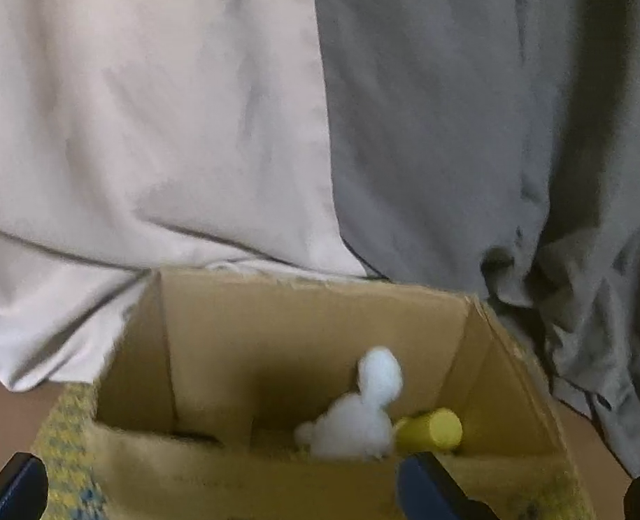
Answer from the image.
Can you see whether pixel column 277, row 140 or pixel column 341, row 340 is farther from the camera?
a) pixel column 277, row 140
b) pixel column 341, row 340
a

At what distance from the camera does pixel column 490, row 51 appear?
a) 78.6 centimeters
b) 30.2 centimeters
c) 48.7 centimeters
b

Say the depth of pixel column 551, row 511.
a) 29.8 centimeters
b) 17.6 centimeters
a

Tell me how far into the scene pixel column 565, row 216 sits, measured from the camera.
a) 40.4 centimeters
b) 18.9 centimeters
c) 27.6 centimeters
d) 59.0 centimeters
a

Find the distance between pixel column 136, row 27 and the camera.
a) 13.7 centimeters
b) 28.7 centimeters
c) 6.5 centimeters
b

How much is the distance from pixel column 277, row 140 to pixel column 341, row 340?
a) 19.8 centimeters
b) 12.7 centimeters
a

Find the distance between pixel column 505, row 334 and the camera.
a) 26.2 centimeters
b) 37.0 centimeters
a

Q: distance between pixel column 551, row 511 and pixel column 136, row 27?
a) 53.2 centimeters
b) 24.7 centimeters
a

